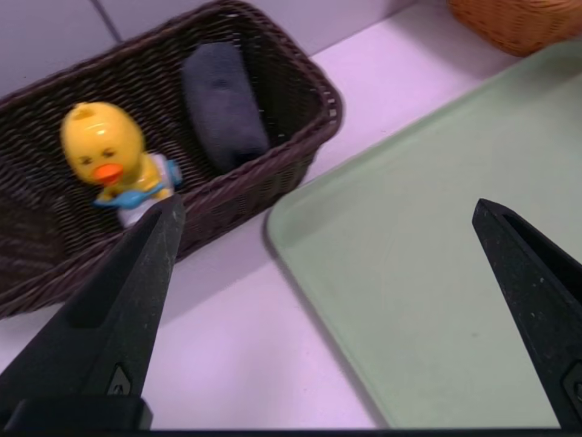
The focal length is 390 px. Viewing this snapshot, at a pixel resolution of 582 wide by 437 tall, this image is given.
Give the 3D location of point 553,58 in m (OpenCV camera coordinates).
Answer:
(0.275, -0.167, 0.402)

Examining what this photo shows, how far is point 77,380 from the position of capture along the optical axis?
0.064 m

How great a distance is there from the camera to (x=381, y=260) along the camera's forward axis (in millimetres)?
323

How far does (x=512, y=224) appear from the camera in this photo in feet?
0.343

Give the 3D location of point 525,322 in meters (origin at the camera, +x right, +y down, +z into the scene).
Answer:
(0.058, 0.026, 0.095)

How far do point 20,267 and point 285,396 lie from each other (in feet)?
0.762

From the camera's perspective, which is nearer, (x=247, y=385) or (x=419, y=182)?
(x=247, y=385)

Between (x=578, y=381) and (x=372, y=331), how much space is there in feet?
0.745

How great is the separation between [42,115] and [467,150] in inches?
15.29

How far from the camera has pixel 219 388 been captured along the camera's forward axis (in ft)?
0.970

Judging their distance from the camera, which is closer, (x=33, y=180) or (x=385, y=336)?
(x=385, y=336)

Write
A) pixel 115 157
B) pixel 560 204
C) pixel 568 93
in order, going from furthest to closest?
pixel 568 93 > pixel 560 204 > pixel 115 157

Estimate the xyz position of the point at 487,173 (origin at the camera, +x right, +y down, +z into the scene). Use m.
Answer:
(0.177, -0.040, 0.348)

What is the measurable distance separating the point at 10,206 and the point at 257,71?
0.835 ft

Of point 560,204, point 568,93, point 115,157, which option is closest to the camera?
point 115,157

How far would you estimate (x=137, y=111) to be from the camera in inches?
15.30

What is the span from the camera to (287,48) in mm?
320

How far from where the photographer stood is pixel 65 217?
0.392 meters

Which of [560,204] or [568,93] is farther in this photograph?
[568,93]

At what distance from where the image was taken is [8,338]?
1.142 ft

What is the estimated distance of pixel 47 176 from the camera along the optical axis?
385mm

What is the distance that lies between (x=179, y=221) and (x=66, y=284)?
0.568 ft

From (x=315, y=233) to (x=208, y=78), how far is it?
0.169 meters
